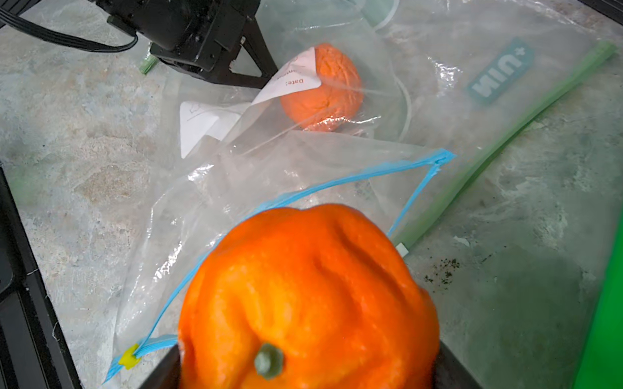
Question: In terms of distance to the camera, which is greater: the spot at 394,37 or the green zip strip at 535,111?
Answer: spot at 394,37

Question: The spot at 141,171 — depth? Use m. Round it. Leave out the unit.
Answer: 0.32

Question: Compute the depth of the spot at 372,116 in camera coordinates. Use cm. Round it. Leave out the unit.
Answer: 30

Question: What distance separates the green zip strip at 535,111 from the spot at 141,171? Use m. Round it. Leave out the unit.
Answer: 0.35

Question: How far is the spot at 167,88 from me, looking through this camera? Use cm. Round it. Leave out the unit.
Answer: 35

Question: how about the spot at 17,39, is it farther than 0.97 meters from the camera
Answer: No.

